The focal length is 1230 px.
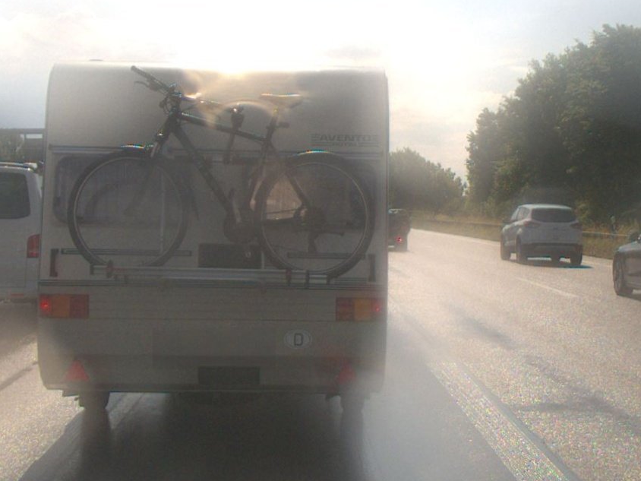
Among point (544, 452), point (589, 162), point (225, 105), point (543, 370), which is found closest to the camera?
point (225, 105)

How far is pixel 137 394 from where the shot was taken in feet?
25.5

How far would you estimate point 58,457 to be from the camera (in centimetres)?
729

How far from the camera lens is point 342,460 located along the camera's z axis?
296 inches

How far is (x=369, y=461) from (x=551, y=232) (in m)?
27.1

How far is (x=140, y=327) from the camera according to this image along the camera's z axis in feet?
24.0

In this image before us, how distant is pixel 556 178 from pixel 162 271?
6238 centimetres

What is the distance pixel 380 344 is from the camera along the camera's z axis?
24.2ft

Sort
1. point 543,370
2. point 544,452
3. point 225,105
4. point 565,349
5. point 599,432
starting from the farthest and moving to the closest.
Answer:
point 565,349, point 543,370, point 599,432, point 544,452, point 225,105

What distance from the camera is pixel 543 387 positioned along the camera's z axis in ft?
35.0

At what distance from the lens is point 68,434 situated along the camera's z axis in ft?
24.2

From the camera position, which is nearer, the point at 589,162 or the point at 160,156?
the point at 160,156

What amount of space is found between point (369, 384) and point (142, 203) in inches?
68.0

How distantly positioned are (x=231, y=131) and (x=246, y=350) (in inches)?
50.3

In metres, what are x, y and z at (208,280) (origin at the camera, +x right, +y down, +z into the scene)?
(-0.63, 0.21, 6.91)

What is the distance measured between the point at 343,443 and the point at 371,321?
0.73 metres

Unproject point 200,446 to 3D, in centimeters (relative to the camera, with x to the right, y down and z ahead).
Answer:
(-72, 118, 746)

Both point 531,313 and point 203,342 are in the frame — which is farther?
point 531,313

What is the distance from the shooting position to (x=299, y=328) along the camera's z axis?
7394mm

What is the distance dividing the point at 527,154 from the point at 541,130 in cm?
151

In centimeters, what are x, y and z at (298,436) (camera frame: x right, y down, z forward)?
(-14, 117, 772)

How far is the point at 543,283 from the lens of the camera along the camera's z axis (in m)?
25.5

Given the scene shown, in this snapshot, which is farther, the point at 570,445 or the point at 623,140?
the point at 623,140
